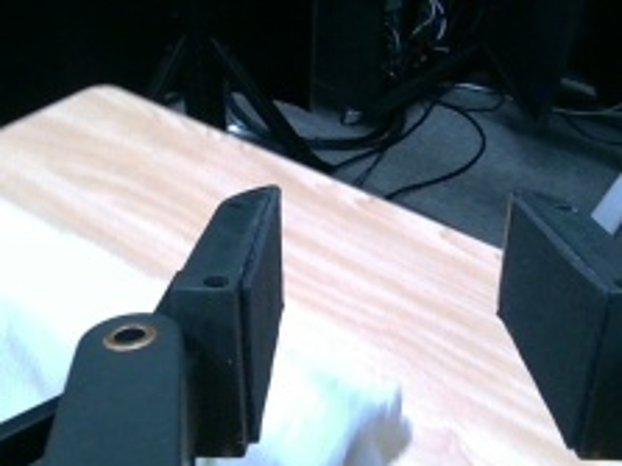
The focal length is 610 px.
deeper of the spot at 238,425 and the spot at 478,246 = spot at 478,246
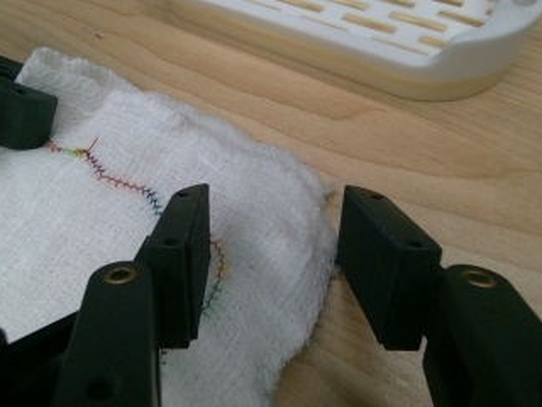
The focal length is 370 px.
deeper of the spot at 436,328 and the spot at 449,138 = spot at 449,138
